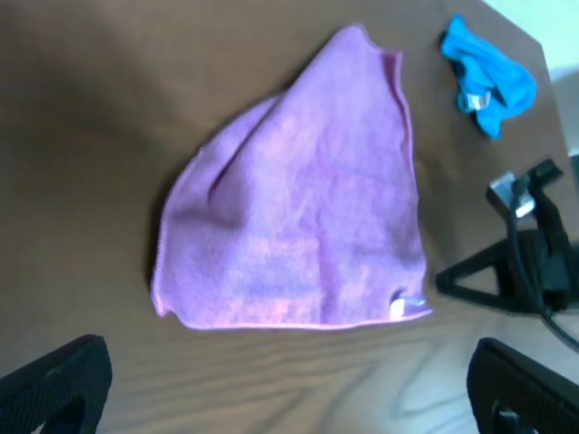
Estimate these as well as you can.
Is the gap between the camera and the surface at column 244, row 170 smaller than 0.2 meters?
no

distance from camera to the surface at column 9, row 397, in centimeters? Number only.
6.3

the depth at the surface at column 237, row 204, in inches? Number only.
10.8

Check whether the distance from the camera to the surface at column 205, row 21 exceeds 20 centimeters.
yes

